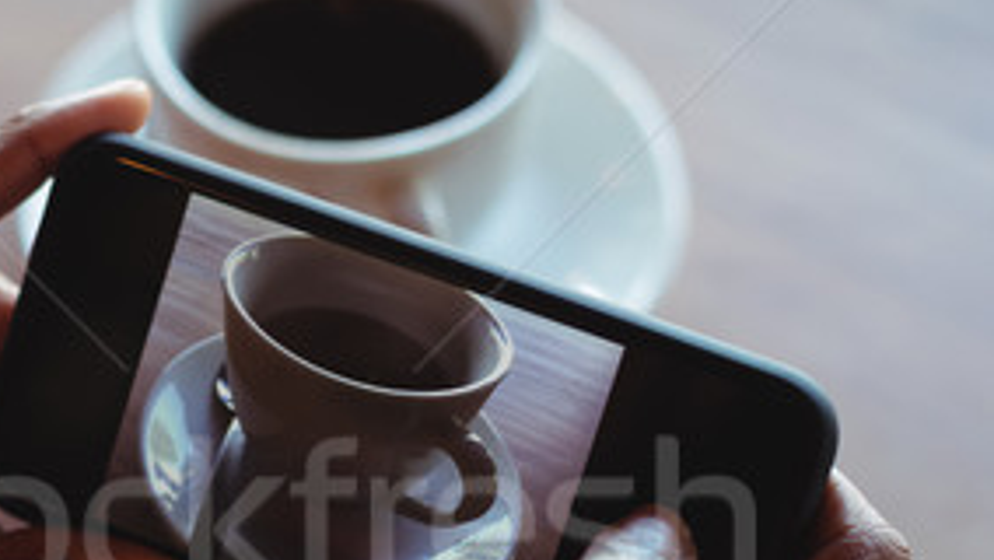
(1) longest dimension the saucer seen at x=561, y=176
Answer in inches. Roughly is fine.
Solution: 5 inches
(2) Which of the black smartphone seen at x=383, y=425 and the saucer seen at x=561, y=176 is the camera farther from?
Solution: the saucer
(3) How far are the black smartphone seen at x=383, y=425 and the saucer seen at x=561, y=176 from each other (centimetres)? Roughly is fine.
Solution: 12 centimetres
